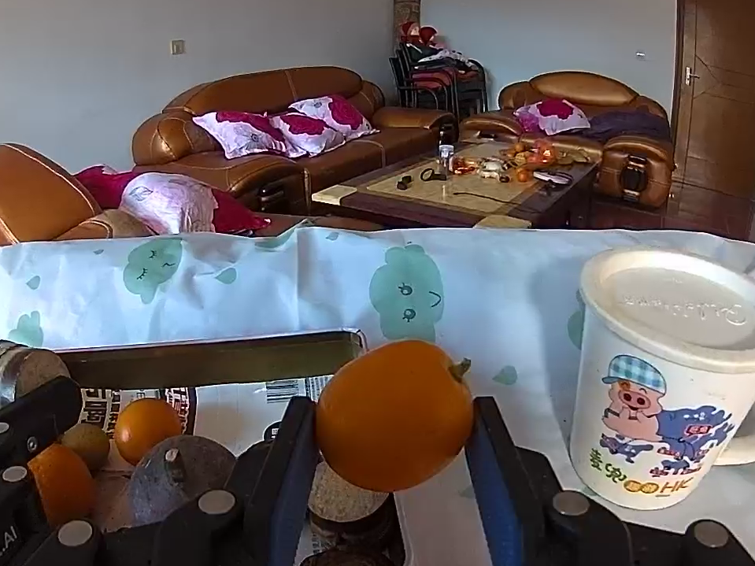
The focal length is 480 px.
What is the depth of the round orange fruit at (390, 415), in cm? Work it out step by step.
Actual size ~ 3.7 cm
Endpoints: (315, 421), (473, 410)
Apparent size = sqrt((473 - 315)**2 + (421 - 410)**2) = 158 px
Distance = focal length * actual size / apparent size = 480 * 3.7 / 158 = 11.2 cm
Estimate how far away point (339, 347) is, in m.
0.257
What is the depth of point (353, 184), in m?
1.802
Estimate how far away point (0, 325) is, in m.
0.290
